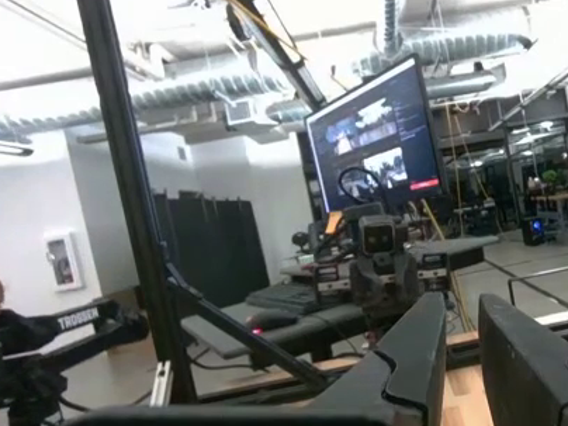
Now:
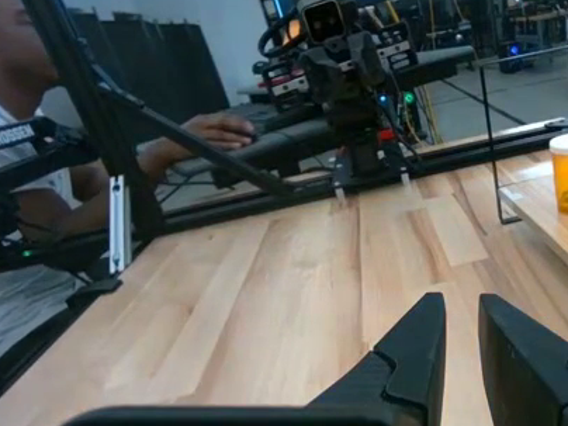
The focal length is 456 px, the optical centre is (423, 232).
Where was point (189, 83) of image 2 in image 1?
[233, 252]
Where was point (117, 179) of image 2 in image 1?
[164, 364]
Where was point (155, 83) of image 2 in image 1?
[203, 252]
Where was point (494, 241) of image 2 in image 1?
out of view
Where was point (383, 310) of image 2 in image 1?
out of view
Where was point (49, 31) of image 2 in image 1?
[139, 237]
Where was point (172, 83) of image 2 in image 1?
[218, 252]
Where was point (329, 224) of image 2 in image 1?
hidden
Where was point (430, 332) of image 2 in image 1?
on the gripper
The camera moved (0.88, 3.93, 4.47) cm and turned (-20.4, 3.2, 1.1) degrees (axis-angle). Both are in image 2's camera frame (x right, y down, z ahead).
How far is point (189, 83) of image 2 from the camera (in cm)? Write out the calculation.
Match in image 1: (233, 252)
Lens distortion: small
Without the rotation = (233, 252) rotated by (20.4, -3.2, -1.1) degrees = (191, 87)
Parallax in y = 87 - 83 = 4 px, too small to triangulate
Depth ≈ 431.9 cm
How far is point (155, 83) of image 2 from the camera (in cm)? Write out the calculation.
Match in image 1: (203, 252)
Lens distortion: small
Without the rotation = (203, 252) rotated by (20.4, -3.2, -1.1) degrees = (158, 88)
Parallax in y = 88 - 83 = 5 px, too small to triangulate
Depth ≈ 396.7 cm
